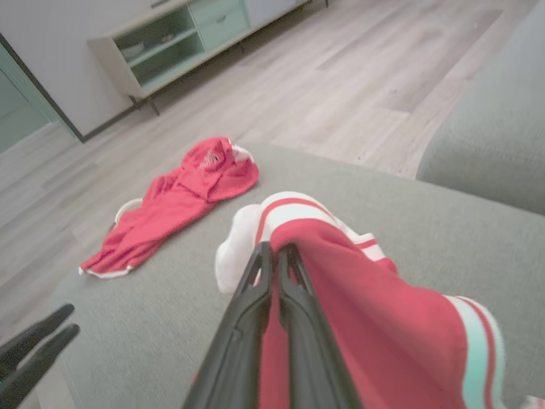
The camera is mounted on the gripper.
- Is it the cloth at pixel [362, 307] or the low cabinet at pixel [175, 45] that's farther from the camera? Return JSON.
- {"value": "low cabinet"}
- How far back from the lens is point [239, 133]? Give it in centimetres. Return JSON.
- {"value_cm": 145}
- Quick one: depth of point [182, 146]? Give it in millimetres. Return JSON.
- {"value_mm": 1532}
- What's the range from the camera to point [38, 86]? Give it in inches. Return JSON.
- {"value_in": 69}
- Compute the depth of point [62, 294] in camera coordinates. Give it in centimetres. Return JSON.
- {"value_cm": 45}
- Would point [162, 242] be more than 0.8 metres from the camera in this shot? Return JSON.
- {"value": false}
